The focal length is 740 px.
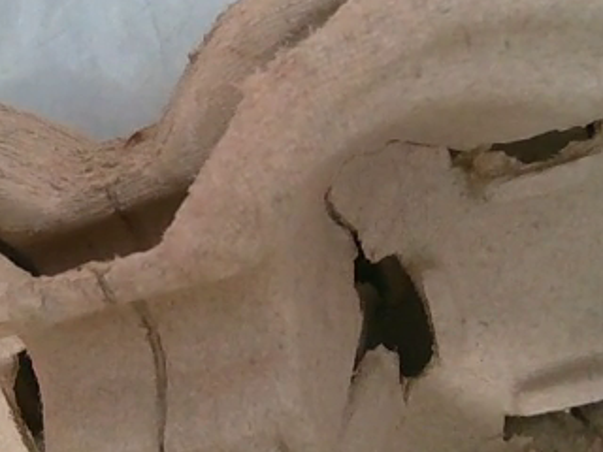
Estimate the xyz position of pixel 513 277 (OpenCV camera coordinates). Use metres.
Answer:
(0.031, 0.008, 0.114)

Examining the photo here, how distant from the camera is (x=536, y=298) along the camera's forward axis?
116mm

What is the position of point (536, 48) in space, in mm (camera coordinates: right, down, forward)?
(19, -15, 65)

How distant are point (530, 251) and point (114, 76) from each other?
0.331 ft

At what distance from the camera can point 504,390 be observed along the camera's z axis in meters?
0.121

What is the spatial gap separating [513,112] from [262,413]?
0.039 meters

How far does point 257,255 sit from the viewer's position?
0.072 meters

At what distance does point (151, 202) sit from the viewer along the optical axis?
0.264 ft

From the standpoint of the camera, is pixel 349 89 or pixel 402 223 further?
pixel 402 223

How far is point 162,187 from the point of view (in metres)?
0.080

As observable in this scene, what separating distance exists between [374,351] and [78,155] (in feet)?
0.179

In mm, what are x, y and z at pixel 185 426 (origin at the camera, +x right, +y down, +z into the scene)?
(-12, 21, 76)

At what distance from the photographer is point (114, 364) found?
0.077 meters

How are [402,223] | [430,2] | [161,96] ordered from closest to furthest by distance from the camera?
[430,2] → [402,223] → [161,96]

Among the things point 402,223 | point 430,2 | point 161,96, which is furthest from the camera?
point 161,96

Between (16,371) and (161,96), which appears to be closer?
(16,371)

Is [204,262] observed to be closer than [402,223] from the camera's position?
Yes

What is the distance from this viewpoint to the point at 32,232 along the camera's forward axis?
7.9cm

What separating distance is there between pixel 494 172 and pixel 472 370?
0.105 ft

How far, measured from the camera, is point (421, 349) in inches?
4.70

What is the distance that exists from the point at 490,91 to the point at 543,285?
0.055 m

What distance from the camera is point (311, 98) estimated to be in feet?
0.210

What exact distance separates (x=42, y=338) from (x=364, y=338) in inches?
2.07
